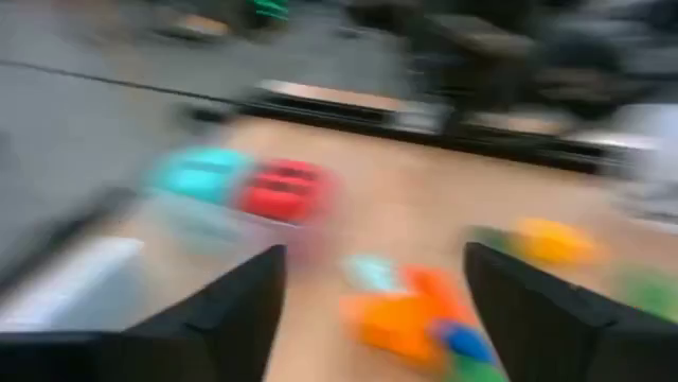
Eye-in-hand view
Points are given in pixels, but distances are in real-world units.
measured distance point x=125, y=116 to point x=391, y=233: 2774 mm
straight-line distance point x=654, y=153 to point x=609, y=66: 267 mm
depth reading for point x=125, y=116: 2526 mm
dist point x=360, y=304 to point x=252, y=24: 4422 mm
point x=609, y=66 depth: 210 mm
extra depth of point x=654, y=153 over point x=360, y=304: 107 mm
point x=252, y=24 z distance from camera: 4029 mm
